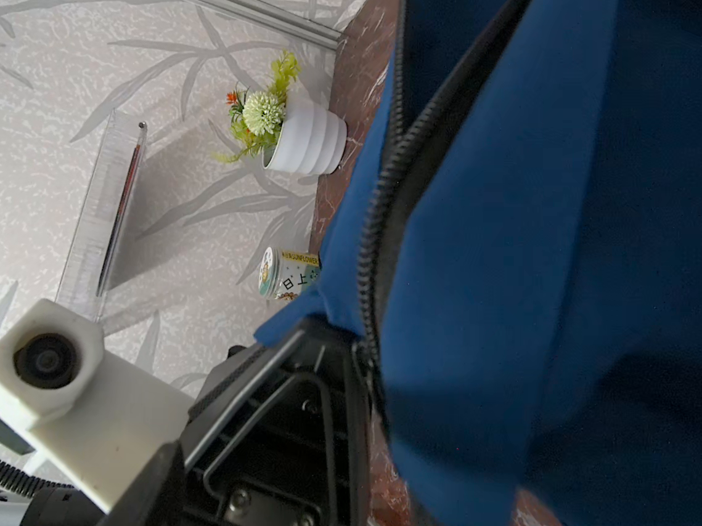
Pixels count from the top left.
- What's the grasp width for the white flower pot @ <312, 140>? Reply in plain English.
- To grasp the white flower pot @ <312, 140>, the gripper must open about 11.0 cm.
